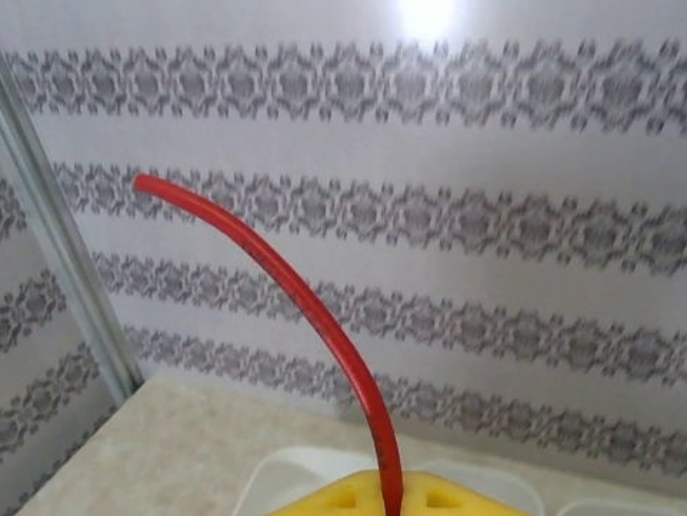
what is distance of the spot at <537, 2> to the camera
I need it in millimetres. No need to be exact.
442
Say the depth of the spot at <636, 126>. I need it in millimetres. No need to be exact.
453
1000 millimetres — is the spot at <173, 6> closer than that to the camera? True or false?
true
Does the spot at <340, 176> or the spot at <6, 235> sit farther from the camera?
spot at <6, 235>
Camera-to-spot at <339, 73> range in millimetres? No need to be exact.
542
